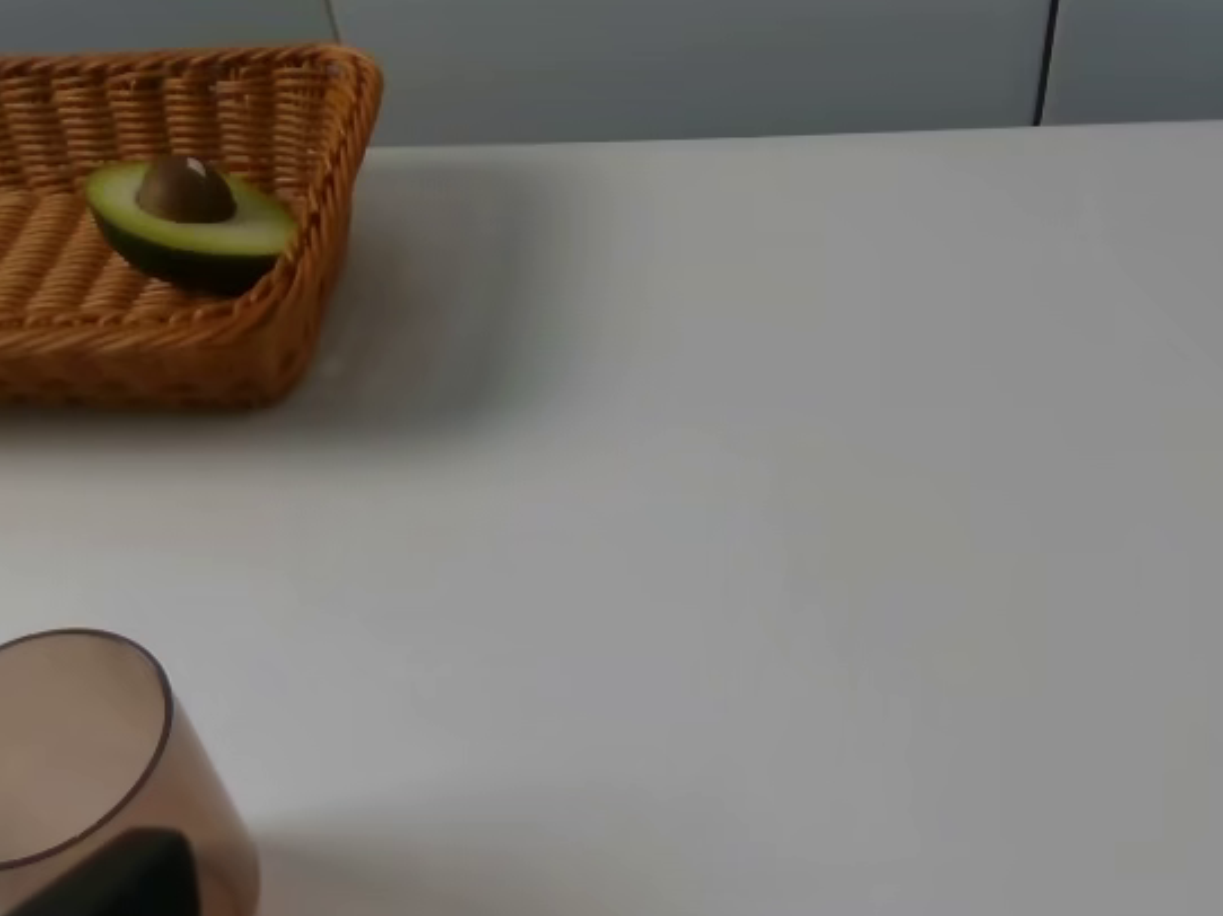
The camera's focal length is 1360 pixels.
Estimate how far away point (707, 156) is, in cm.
64.4
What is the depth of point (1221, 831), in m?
0.40
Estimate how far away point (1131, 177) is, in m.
0.62
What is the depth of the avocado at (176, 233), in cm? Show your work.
Real size ≈ 4.8 cm
Endpoints: (156, 275), (209, 168)
Size in the image = √((209 - 156)² + (275 - 168)²) = 119 px
Distance from the camera = focal length × real size / size in the image = 1360 × 4.8 / 119 = 54.9 cm
